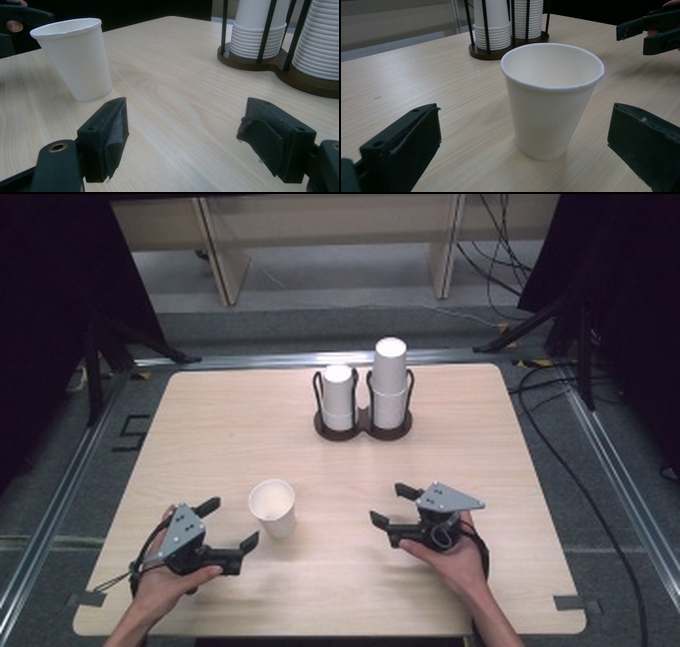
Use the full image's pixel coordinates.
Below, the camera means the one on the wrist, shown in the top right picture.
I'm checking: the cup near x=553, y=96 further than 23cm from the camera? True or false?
false

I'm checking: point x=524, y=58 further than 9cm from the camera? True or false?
true

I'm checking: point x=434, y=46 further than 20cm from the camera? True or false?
true

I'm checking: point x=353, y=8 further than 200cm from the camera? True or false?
false

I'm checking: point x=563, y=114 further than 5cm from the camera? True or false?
true

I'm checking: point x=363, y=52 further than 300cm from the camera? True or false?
false

